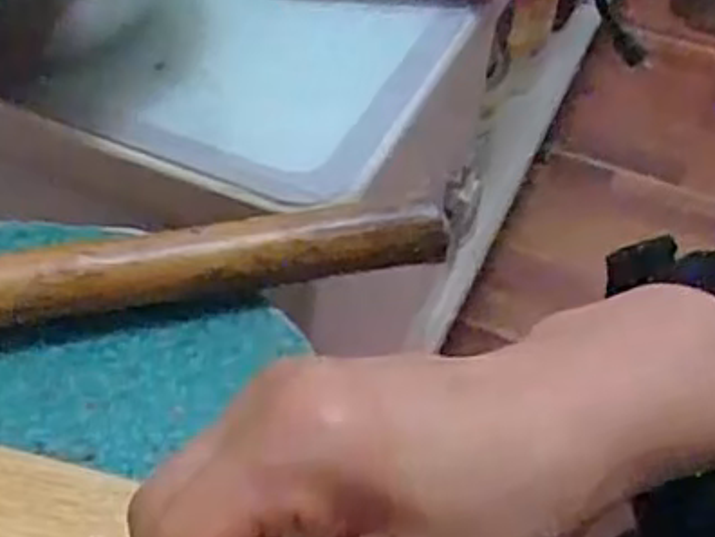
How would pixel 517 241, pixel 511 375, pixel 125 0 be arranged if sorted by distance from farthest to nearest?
pixel 517 241 → pixel 125 0 → pixel 511 375

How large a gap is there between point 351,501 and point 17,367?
190 millimetres

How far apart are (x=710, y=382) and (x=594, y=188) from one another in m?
0.86

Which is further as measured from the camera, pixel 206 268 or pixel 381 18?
pixel 381 18

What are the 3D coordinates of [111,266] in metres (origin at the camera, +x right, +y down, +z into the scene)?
(-0.094, -0.001, 0.381)

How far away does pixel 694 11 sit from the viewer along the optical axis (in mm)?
1344

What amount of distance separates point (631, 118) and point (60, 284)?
938 mm

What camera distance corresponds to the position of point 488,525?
24.6cm

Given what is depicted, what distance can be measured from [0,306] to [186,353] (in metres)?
0.07

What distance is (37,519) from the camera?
0.32m

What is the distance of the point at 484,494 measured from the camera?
0.25 meters

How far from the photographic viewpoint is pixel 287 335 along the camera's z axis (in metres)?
0.40

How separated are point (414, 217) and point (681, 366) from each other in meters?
0.16

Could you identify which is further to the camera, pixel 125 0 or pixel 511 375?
pixel 125 0

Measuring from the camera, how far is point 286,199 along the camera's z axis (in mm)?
443

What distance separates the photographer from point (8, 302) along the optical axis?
14.62 inches

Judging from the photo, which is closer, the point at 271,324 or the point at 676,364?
the point at 676,364

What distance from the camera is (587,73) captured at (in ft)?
3.78

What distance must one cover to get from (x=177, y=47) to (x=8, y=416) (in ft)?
0.71

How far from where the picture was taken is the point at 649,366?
27.4 cm

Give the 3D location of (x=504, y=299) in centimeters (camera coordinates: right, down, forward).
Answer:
(14.3, 2.9, 101.9)

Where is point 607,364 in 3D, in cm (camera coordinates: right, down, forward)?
(6.5, 2.5, 27.5)

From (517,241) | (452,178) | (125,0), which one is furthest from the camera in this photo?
(517,241)
